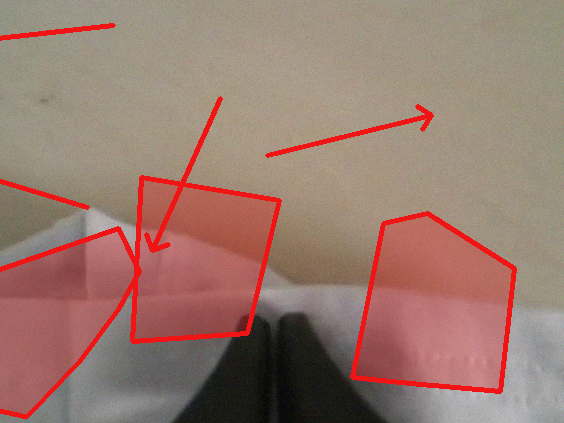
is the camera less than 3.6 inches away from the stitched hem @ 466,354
nope
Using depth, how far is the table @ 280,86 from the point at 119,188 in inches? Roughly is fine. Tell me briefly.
Looks like 2 inches.
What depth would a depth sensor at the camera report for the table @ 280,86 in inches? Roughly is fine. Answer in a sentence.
The depth is 6 inches.
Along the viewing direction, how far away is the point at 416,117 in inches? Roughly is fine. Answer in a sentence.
I'd say 6 inches.
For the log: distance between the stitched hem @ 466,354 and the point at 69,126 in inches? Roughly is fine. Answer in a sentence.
I get 4 inches.
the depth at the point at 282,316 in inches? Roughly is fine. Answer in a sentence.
I'd estimate 5 inches.
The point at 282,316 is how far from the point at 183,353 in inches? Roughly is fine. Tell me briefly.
Around 1 inch.
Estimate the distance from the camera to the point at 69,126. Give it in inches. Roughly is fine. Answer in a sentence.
I'd say 6 inches.
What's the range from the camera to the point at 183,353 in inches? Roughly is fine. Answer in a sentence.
The point at 183,353 sits about 5 inches away.
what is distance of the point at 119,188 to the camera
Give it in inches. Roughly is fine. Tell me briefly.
Roughly 6 inches.
